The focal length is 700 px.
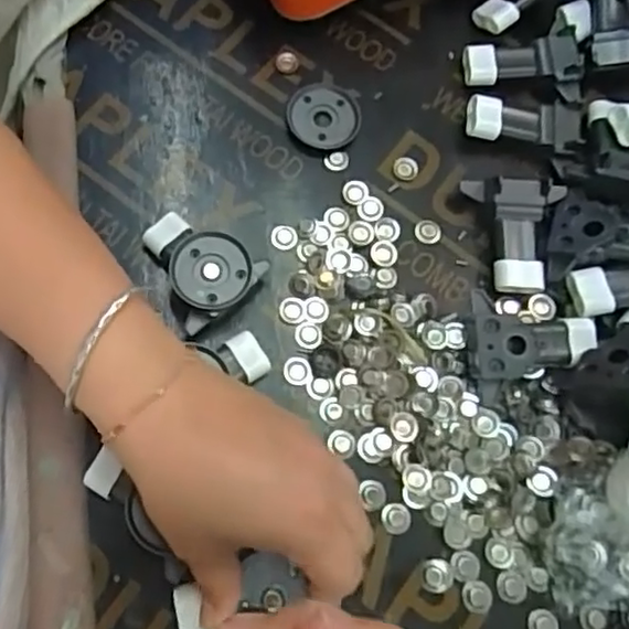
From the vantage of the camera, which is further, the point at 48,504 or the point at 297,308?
the point at 297,308

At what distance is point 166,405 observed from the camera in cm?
27.0

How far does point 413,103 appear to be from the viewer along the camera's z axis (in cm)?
44.1

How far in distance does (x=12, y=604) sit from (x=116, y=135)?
26.0 cm

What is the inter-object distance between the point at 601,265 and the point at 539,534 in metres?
0.14

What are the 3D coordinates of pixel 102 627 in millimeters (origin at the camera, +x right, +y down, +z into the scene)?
(-103, 149, 334)

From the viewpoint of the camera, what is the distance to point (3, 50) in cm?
41.7

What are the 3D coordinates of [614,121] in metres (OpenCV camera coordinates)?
(0.169, -0.112, 0.432)

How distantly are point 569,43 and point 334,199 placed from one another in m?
0.17

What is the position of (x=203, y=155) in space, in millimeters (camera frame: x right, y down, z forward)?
(-67, -96, 409)

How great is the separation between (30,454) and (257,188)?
194mm

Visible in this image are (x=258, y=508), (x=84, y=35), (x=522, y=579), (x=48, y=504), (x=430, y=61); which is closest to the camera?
(x=258, y=508)

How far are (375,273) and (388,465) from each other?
0.10m

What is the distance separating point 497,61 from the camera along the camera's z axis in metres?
0.44

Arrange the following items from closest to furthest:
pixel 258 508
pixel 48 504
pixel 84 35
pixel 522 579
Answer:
1. pixel 258 508
2. pixel 48 504
3. pixel 522 579
4. pixel 84 35

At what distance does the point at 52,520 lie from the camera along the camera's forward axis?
334 millimetres

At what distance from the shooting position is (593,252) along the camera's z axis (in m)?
0.40

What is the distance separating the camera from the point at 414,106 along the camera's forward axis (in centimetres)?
44.1

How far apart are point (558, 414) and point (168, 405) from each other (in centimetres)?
22.1

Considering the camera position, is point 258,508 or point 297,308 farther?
point 297,308

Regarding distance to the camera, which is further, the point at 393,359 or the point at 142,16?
the point at 142,16

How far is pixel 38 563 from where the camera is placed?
330mm

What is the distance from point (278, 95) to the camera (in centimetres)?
42.8
